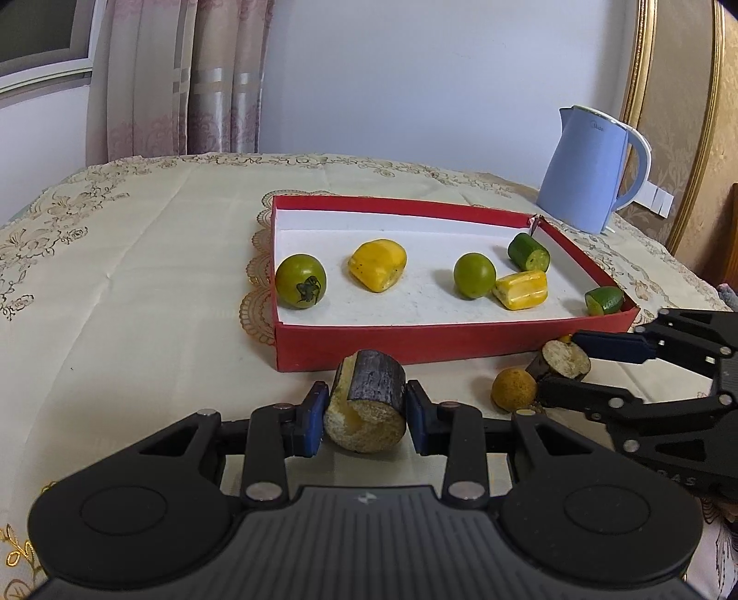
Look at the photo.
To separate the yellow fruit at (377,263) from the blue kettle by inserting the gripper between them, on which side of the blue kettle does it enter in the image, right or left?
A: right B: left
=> B
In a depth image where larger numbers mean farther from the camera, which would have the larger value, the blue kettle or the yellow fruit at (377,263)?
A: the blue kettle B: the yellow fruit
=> A
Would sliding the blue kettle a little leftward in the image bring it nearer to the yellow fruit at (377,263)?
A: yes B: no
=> A
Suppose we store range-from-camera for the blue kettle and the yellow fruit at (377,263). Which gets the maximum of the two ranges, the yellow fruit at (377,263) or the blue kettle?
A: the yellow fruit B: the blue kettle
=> B
